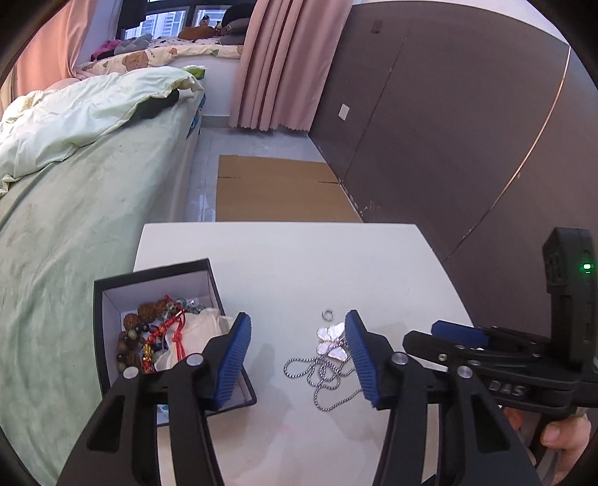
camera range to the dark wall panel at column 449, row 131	23.1 inches
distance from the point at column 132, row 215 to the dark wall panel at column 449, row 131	35.8 inches
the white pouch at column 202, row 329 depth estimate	6.0 inches
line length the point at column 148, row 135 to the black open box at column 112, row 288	18.4 inches
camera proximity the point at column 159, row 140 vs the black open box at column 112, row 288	the black open box at column 112, row 288
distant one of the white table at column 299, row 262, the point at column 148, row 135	the point at column 148, row 135
